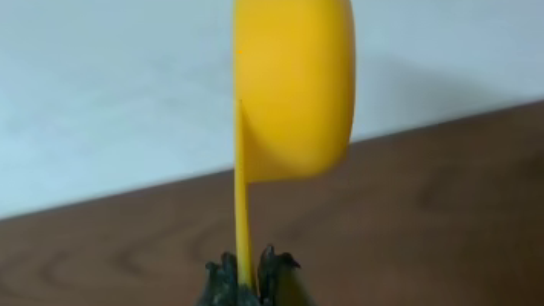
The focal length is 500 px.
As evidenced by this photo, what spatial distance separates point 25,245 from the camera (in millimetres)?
634

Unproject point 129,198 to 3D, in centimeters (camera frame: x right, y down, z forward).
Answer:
(-18.1, 5.7, 62.4)

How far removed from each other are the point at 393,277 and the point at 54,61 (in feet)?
1.258

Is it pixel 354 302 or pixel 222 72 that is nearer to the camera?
pixel 354 302

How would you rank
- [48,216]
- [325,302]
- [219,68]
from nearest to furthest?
[325,302] → [219,68] → [48,216]

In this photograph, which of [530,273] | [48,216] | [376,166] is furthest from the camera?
[48,216]

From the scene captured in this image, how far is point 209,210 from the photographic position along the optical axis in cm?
56.0

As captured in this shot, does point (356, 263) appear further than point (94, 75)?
No

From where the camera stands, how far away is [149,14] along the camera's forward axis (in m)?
0.446

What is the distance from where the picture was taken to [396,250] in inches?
17.66

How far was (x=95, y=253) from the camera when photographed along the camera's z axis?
22.67 inches

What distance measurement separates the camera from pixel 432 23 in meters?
0.446

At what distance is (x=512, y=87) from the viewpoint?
49.3 cm

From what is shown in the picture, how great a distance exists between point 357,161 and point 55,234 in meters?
0.392

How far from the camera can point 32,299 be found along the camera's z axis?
0.562 metres

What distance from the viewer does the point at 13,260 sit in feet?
2.038

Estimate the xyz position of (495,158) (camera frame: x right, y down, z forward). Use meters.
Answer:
(0.208, 0.004, 0.479)

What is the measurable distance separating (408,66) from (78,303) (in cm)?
42.2

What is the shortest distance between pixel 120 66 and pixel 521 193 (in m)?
0.390

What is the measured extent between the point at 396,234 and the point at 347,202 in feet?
0.202

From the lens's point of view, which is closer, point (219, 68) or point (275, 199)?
point (219, 68)

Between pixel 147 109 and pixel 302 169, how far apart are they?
16.87 inches

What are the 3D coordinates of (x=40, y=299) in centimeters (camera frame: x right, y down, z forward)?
(-26.5, 16.7, 55.8)
